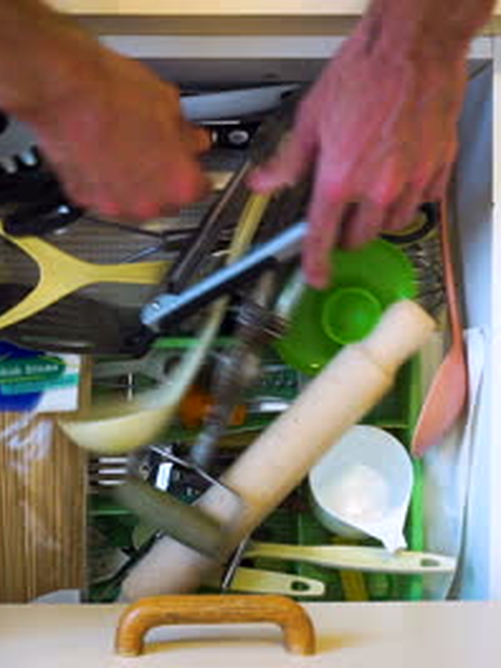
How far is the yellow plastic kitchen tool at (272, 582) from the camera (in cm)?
55.1
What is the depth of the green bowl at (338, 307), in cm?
55.5
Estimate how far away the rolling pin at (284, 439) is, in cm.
51.5
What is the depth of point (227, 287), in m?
0.496
